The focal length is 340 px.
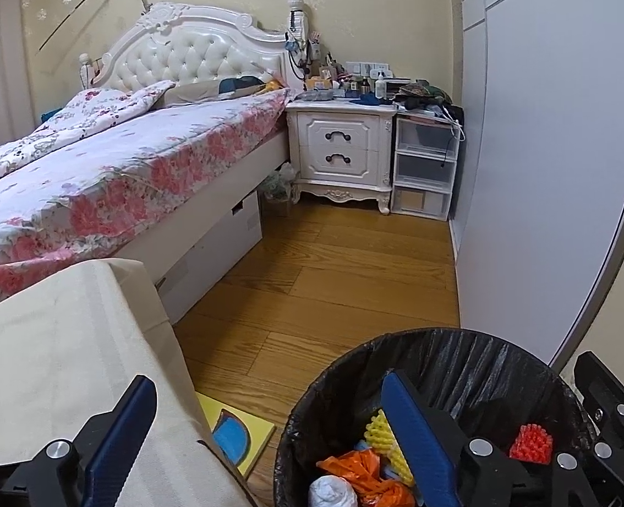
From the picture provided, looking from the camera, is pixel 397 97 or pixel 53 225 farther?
pixel 397 97

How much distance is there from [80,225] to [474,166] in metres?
1.357

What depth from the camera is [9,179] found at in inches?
30.74

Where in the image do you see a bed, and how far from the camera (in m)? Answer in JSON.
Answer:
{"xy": [88, 191], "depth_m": 0.605}

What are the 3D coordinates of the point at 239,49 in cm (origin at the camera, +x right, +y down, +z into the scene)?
(-40.1, -127.8, 178.1)

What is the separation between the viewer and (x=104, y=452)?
6.1 centimetres

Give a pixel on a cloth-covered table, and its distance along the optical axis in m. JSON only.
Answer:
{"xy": [5, 390], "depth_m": 0.147}

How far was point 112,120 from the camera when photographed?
1.365m

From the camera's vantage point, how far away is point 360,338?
104.5 centimetres

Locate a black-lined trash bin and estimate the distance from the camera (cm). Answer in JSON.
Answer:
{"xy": [473, 356], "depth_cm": 28.2}

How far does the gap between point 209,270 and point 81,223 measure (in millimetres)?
639

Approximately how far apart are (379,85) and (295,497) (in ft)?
5.922

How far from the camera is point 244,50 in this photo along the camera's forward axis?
5.836 ft

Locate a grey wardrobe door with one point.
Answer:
(550,153)

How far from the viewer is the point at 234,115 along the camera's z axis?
3.968ft

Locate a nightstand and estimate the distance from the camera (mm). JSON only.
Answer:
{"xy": [341, 153], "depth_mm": 1644}

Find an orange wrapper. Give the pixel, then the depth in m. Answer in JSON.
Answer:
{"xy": [366, 478], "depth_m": 0.226}

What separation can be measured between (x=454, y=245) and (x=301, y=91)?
1.179 meters

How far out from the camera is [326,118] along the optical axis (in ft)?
5.131

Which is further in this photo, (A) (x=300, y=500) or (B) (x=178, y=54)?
(B) (x=178, y=54)

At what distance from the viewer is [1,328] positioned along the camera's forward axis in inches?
7.74

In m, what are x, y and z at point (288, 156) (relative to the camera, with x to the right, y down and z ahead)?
(-0.116, -0.514, 1.728)

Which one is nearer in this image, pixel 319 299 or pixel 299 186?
pixel 319 299
